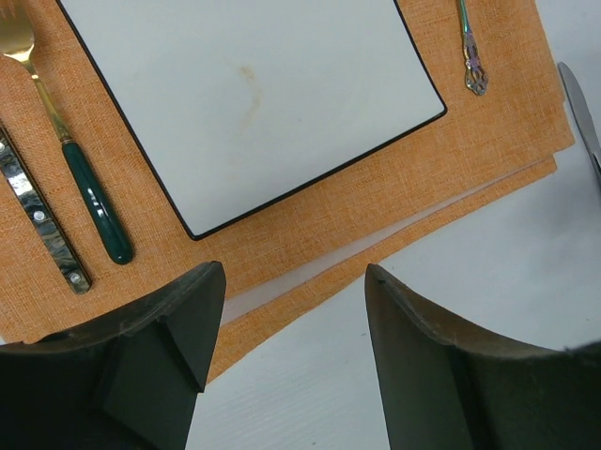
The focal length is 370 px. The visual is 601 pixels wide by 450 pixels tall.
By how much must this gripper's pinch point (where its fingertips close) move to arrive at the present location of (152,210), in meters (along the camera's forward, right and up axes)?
(0.101, -0.099, 0.029)

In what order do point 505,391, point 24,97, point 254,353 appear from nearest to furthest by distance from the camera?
point 505,391, point 24,97, point 254,353

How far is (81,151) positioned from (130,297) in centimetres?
10.3

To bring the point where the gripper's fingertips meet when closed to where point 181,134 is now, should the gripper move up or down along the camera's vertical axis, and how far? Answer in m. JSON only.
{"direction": "up", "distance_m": 0.080}

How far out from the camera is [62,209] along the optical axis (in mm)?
239

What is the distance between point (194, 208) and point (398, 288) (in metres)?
0.18

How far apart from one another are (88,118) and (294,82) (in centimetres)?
14.1

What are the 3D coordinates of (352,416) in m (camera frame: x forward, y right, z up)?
(0.324, 0.043, -0.167)

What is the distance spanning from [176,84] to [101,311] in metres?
0.17

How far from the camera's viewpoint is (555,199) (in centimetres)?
35.1

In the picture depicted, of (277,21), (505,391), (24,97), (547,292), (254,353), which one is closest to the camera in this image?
(505,391)

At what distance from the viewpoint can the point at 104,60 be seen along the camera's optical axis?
0.23 meters

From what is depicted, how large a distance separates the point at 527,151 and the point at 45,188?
36.8 cm

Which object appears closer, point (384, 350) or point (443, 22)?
point (384, 350)

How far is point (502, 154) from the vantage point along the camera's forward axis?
0.32 m

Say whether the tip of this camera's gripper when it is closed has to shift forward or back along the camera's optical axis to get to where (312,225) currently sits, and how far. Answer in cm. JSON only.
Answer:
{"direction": "forward", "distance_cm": 13.6}

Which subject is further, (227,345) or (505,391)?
(227,345)

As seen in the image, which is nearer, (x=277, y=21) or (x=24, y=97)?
(x=24, y=97)

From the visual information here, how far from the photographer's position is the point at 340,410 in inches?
12.59

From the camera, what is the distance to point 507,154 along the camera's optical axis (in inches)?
12.42

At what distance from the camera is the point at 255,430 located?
30.3cm

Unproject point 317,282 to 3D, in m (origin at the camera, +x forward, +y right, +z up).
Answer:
(0.290, 0.011, -0.043)

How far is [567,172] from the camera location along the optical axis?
1.154 ft

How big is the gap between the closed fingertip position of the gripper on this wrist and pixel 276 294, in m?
0.14

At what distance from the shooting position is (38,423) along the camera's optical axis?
52 millimetres

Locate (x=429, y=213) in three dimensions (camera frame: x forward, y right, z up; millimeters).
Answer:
(311, 106, 13)

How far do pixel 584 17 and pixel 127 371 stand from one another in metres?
0.46
